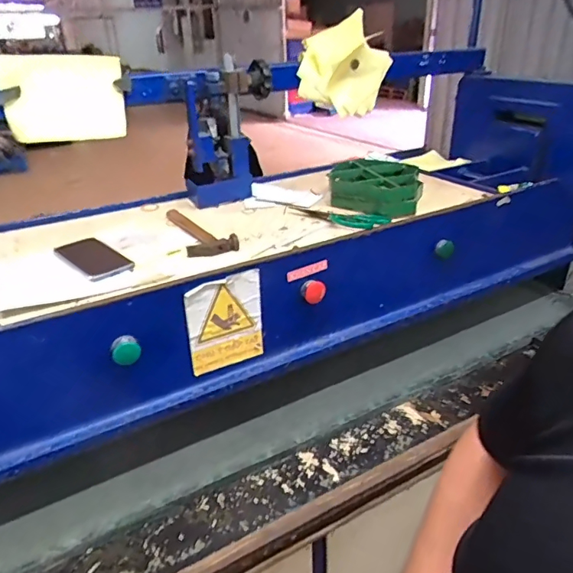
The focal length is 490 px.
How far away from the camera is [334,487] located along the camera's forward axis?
0.813 meters

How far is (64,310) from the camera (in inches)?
26.52

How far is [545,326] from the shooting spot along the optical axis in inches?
46.41

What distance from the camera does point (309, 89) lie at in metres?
1.173

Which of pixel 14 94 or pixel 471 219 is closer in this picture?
pixel 14 94

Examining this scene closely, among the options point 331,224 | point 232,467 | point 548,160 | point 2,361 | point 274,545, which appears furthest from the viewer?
point 548,160

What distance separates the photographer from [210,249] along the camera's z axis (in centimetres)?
84.2

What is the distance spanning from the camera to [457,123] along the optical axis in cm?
150.2

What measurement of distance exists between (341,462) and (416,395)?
0.229 metres

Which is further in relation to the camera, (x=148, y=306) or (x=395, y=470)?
(x=395, y=470)

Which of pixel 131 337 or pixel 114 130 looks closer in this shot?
pixel 131 337

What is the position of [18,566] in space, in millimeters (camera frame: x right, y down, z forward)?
(-379, 396, 691)

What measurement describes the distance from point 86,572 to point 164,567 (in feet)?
0.374

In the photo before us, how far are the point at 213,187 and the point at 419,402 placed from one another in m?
0.642

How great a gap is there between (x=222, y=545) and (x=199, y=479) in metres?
0.122

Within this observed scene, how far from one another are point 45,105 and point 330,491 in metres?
0.848

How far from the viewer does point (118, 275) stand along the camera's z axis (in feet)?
2.563

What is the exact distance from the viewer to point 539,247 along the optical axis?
120.2 cm

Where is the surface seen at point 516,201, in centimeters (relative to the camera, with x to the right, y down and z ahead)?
(51.1, -18.9, 108.4)

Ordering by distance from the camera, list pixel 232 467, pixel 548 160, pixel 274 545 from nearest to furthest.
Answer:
pixel 274 545 < pixel 232 467 < pixel 548 160

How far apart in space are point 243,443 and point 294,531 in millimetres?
173

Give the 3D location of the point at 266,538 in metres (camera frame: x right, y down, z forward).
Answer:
(-0.029, 0.363, 0.703)

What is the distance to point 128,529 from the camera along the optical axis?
2.442ft
